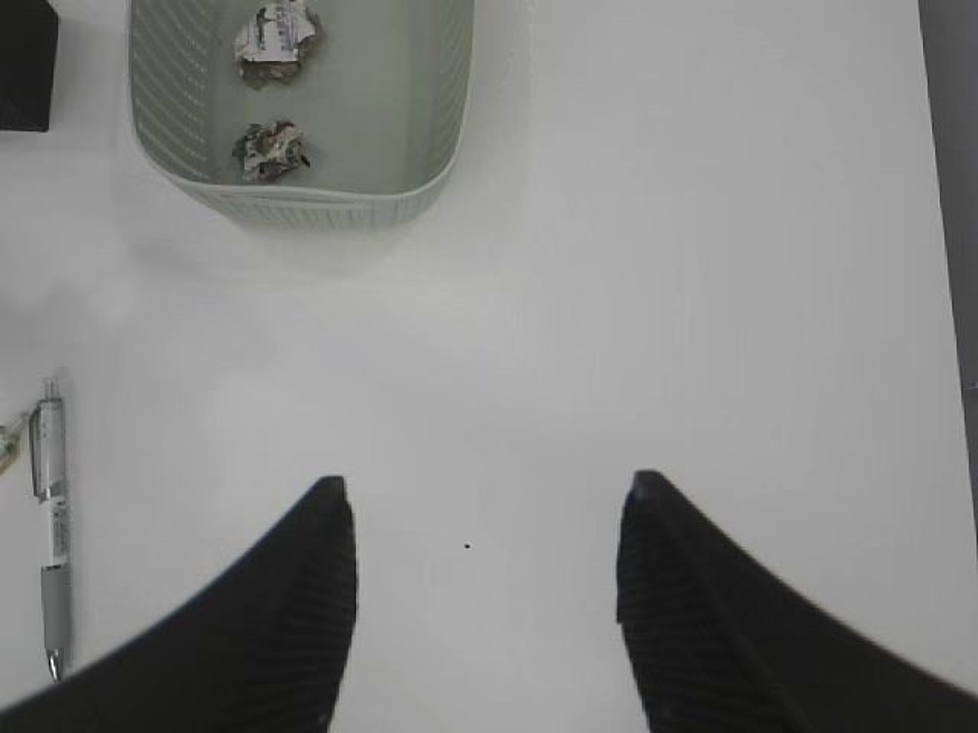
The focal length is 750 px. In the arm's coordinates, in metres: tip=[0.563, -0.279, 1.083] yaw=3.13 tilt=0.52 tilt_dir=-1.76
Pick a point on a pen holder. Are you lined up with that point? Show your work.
Pen holder: pixel (28, 46)
Where the gripper would land: (421, 428)
Offset right in the picture ≈ -0.208 m
Offset up in the picture ≈ 0.204 m
Picture right, in the arm's axes = (cos(yaw), sin(yaw)) = (cos(3.13), sin(3.13)) = (-1.000, 0.012)
Picture up, in the arm's axes = (-sin(yaw), cos(yaw)) = (-0.012, -1.000)
Move = offset right × picture right + offset up × picture up = -0.208 × (-1.000, 0.012) + 0.204 × (-0.012, -1.000) = (0.206, -0.206) m
New position = tip + move = (0.563, -0.279) + (0.206, -0.206) = (0.769, -0.485) m
Distance to move = √(0.206² + (-0.206)²) = 0.291 m
Lined up (within 0.02 m)? 0.291 ≥ 0.02, so no
